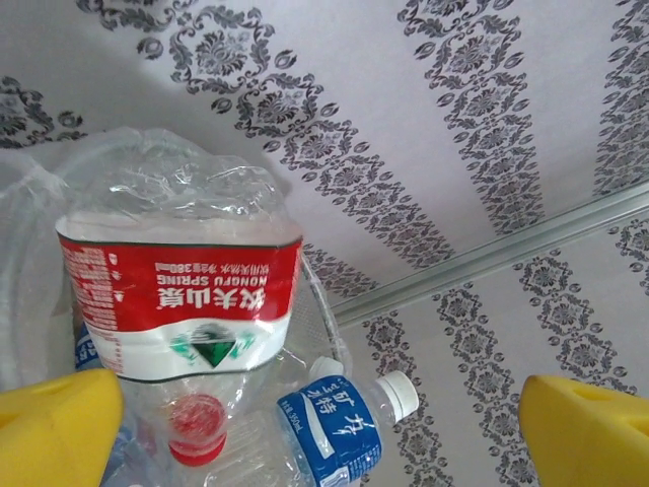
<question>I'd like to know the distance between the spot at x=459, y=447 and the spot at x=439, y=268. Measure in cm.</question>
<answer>27.3</answer>
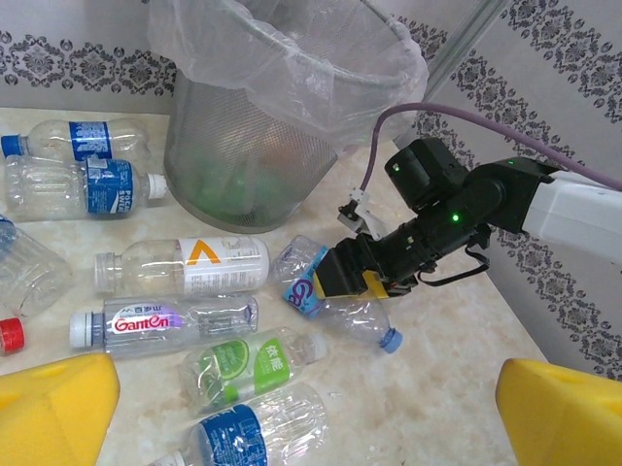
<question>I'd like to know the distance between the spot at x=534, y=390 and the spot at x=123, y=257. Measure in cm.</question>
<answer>39.7</answer>
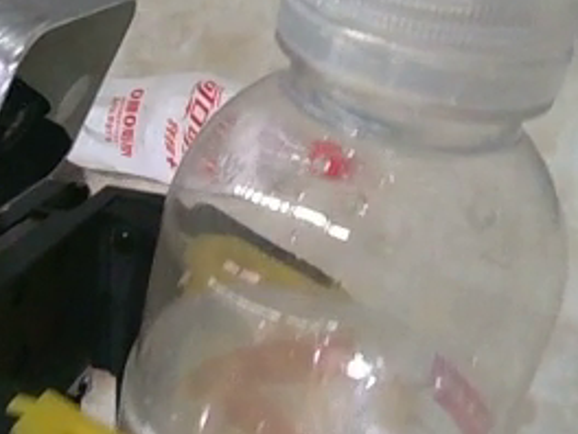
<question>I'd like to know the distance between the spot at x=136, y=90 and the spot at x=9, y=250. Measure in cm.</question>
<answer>43.9</answer>
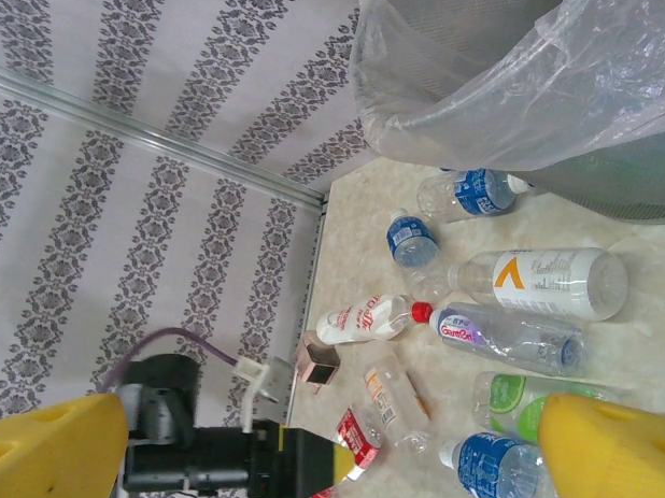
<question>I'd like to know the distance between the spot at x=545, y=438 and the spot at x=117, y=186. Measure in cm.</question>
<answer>89.9</answer>
